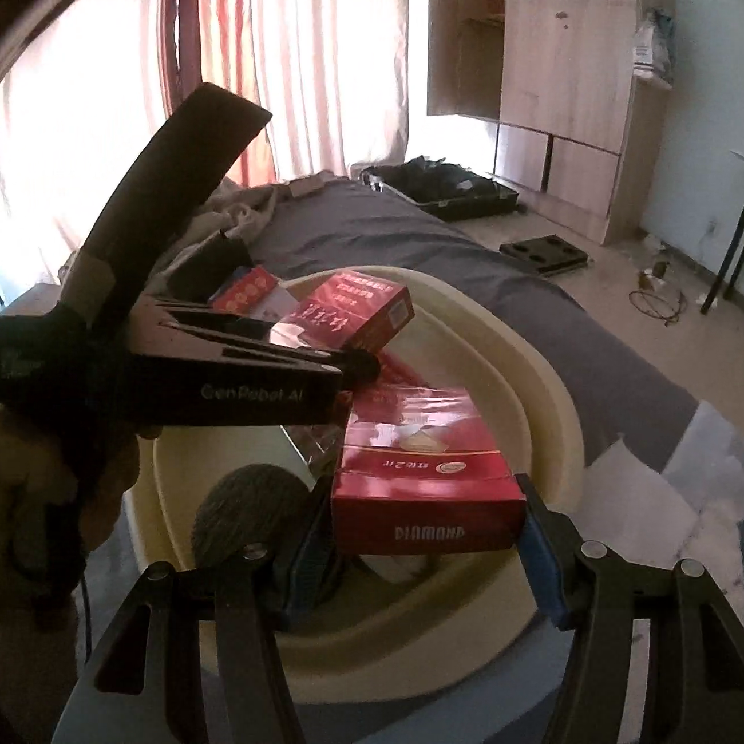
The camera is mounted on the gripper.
Prompt: What would you say the width of the red box seen at [423, 476] is?
Options: 50 mm | 110 mm | 242 mm
Response: 50 mm

Prompt: distance camera the red box seen at [423, 476]
Options: 96 mm | 141 mm
Response: 96 mm

